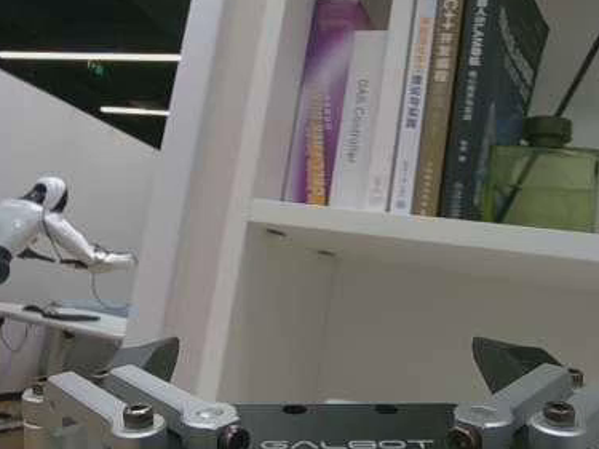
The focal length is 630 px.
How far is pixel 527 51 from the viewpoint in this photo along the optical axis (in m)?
0.617

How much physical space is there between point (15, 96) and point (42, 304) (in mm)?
1383

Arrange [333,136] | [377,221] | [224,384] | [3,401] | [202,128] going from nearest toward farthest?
[377,221] < [224,384] < [333,136] < [202,128] < [3,401]

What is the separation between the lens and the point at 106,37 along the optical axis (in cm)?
656.6

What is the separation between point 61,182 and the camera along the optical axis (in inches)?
116.06

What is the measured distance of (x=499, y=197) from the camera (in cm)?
53.5

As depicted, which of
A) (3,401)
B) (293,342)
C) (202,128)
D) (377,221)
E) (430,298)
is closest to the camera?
(377,221)

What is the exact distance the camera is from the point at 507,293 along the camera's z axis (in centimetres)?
63.4

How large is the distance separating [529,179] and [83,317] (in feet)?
10.714

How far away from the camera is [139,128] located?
21.738ft

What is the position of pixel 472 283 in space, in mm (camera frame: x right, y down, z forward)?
(176, 60, 646)

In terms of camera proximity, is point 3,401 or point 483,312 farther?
point 3,401

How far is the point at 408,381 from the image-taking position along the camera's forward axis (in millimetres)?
654

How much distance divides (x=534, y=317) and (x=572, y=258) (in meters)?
0.239

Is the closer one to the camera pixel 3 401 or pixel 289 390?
pixel 289 390

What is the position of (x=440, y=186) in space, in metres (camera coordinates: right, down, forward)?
(0.109, -0.030, 0.493)

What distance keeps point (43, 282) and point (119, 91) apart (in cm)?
331.1

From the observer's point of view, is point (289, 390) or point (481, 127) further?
point (289, 390)

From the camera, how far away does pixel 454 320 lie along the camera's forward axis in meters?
0.647

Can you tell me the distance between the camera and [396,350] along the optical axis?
66.3 centimetres

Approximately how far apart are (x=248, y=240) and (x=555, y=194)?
25.5 cm

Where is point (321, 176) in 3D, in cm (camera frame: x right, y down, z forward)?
(1.8, -4.1, 53.4)

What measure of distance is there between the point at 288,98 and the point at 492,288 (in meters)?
0.288
